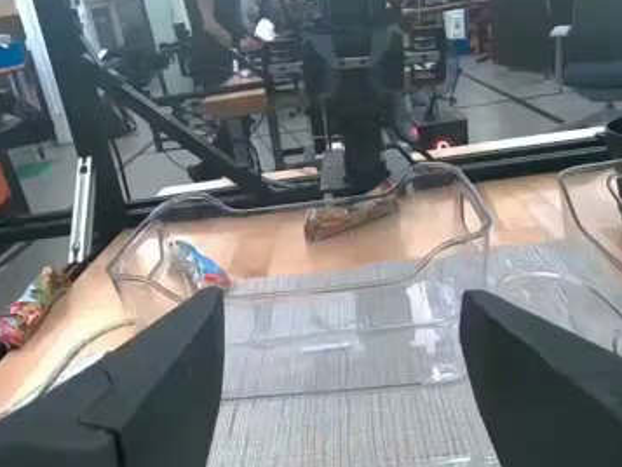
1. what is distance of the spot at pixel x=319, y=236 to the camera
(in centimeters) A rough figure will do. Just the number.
65
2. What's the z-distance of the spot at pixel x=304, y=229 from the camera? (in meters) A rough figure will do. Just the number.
0.69
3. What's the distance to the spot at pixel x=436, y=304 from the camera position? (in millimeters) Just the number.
475
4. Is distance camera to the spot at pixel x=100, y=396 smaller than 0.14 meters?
yes
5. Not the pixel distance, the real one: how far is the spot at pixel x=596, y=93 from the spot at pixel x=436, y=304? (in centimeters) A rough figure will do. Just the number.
265
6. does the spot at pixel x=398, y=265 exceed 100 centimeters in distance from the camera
no
